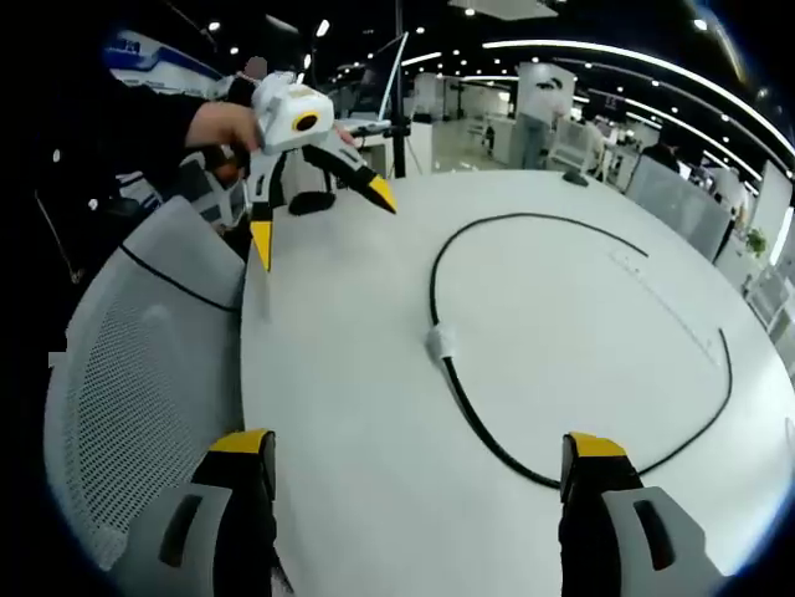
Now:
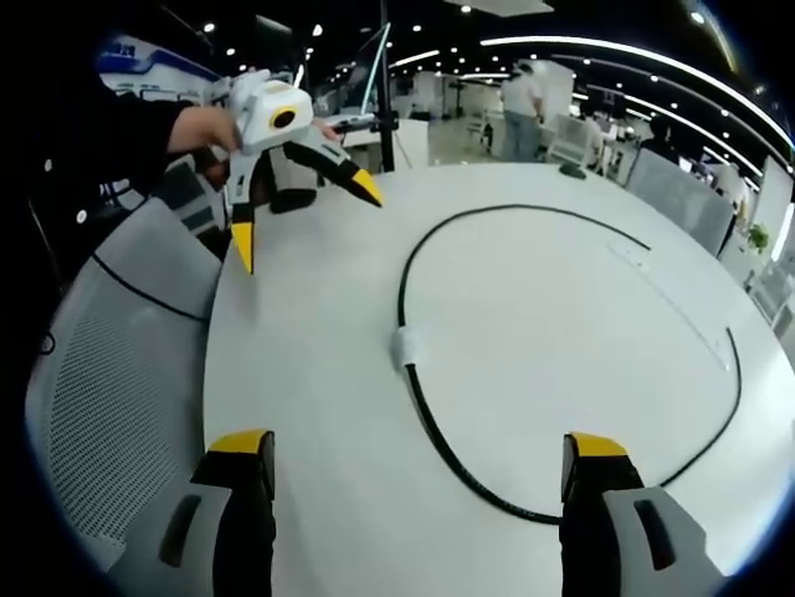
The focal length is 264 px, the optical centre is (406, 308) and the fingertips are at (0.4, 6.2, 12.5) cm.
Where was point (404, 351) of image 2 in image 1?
[441, 345]
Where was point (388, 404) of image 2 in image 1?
[428, 393]
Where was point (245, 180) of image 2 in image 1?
[265, 180]
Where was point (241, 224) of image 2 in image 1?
[260, 223]
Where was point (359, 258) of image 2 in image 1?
[379, 261]
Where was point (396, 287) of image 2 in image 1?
[426, 288]
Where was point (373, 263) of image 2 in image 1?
[396, 266]
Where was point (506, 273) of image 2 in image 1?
[521, 277]
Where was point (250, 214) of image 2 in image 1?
[269, 214]
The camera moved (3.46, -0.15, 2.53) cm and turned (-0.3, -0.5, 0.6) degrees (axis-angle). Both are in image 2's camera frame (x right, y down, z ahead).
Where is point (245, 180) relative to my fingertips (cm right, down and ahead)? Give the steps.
In image 1: (265, 180)
Lens distortion: too large to triangulate
Depth ≈ 20.1 cm
Right of the camera ≈ -15.8 cm
Down from the camera ≈ -12.5 cm
Offset = (right, down, depth) - fingertips = (-15.8, -12.5, 20.1) - (0.4, 6.2, 12.5) = (-16.2, -18.7, 7.6) cm
If I closed now, would that point be between the fingertips? no
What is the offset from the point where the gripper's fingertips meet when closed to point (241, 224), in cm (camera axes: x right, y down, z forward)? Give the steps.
In image 1: (260, 223)
Lens distortion: too large to triangulate
Depth ≈ 20.1 cm
Right of the camera ≈ -15.3 cm
Down from the camera ≈ -7.8 cm
Offset = (right, down, depth) - fingertips = (-15.3, -7.8, 20.1) - (0.4, 6.2, 12.5) = (-15.7, -14.0, 7.6) cm
If I closed now, would that point be between the fingertips? no
